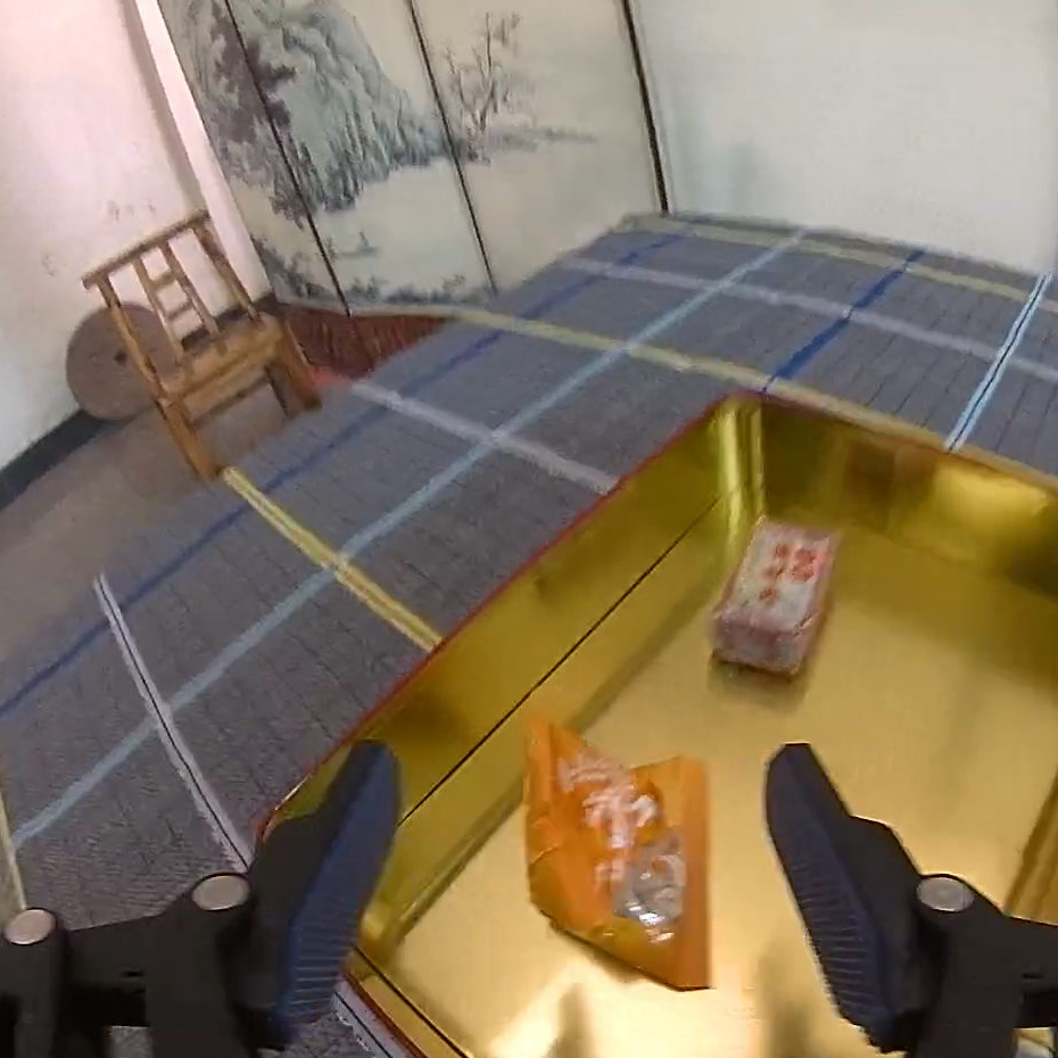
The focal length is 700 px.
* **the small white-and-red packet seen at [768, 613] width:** 33 millimeters
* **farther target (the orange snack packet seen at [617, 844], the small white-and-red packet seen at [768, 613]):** The small white-and-red packet
